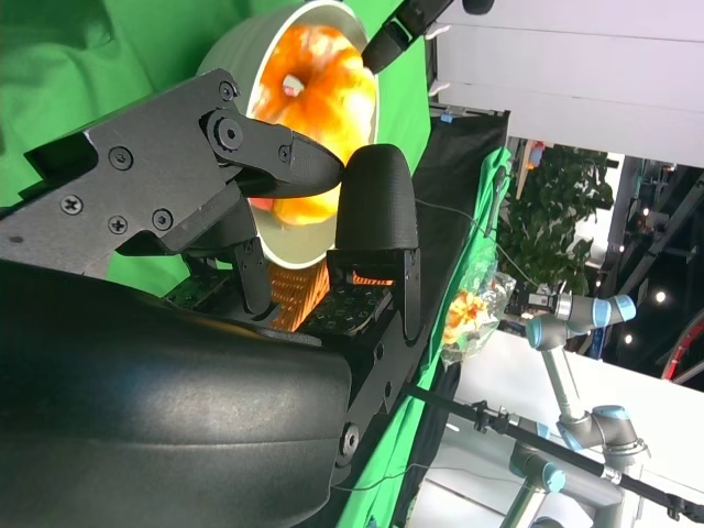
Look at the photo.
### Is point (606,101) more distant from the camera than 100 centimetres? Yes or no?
yes

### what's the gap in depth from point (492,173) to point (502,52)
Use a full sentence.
The extra depth of point (502,52) over point (492,173) is 110.3 centimetres.

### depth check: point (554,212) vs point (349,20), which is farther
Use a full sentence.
Ranking point (554,212) and point (349,20) by depth, the farther comes out as point (554,212).

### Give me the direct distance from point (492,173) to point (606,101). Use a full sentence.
A string stretched from point (492,173) to point (606,101) would measure 156.3 centimetres.

